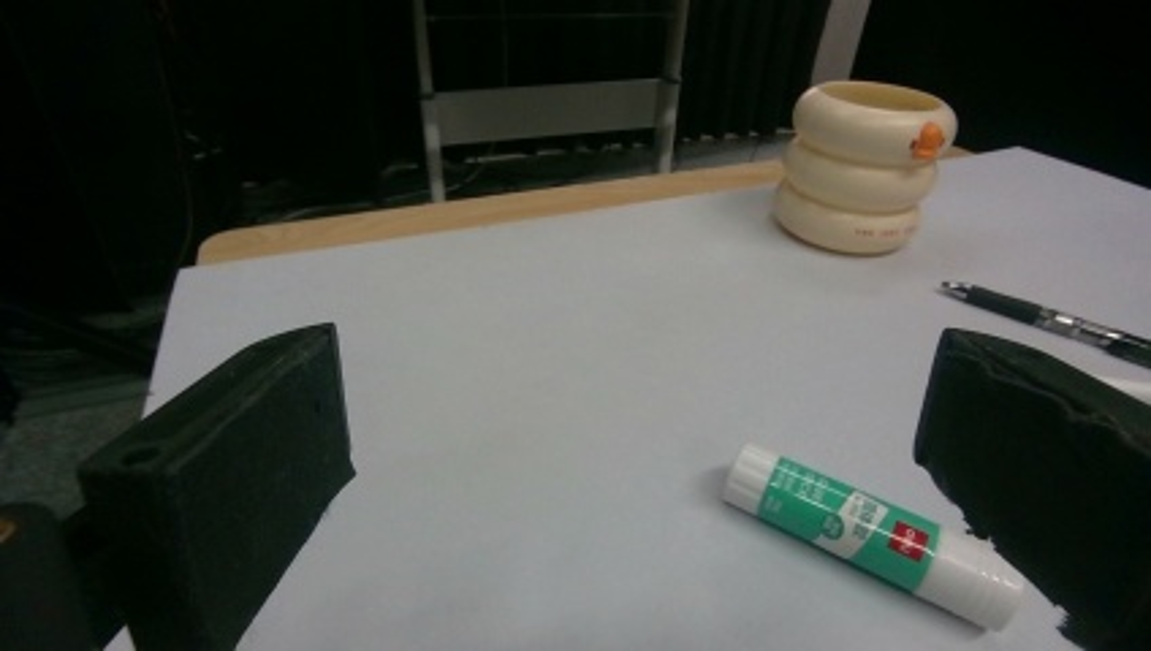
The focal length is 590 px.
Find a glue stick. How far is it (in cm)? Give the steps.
Location: (932, 562)
Endpoints: (860, 566), (890, 505)
Apparent size = sqrt((890 - 860)^2 + (566 - 505)^2) = 68 px
Physical size: about 2.4 cm
Depth = focal length * physical size / apparent size = 590 * 2.4 / 68 = 20.8 cm
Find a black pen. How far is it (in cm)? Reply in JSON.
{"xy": [1076, 326], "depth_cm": 34.0}
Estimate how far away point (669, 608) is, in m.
0.201
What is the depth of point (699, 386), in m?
0.297
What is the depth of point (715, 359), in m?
0.315
